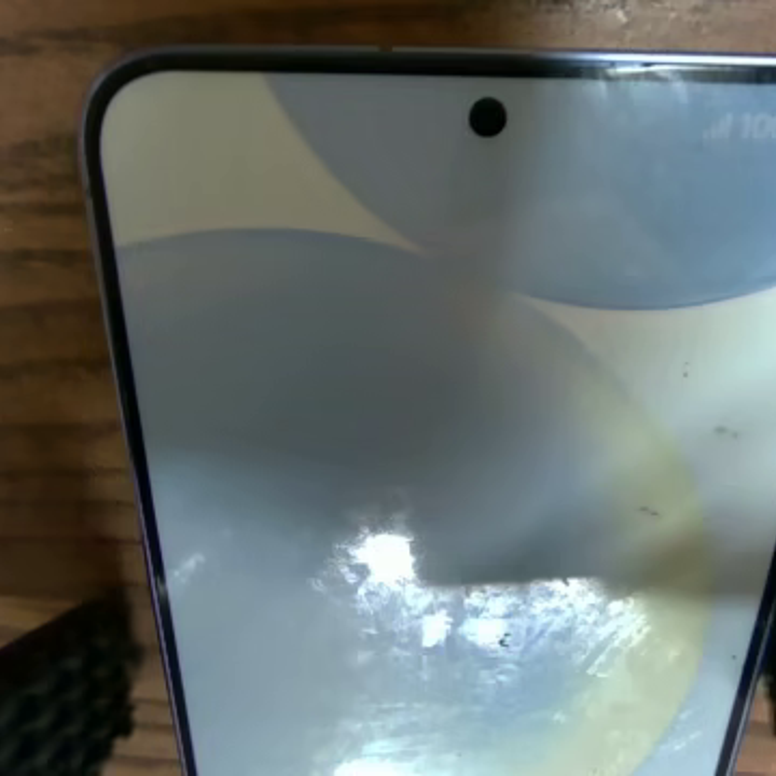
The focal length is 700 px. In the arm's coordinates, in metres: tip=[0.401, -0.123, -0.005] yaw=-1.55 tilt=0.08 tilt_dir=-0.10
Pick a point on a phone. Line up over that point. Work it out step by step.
Phone: pixel (486, 268)
Spot straight below the gripper: (421, 637)
Error right in the picture ≈ 0.006 m
Error up in the picture ≈ 0.052 m
Picture right, in the arm's axes = (cos(yaw), sin(yaw)) = (cos(-1.55), sin(-1.55)) = (0.021, -1.000)
Picture up, in the arm's axes = (-sin(yaw), cos(yaw)) = (1.000, 0.021)
Move = error right * picture right + error up * picture up = 0.006 * (0.021, -1.000) + 0.052 * (1.000, 0.021) = (0.052, -0.005) m
Goal = tip + move = (0.401, -0.123) + (0.052, -0.005) = (0.453, -0.128) m
Distance to move = sqrt(0.052^2 + (-0.005)^2) = 0.052 m
Lined up already (within 0.02 m)? 0.052 >= 0.02, so no
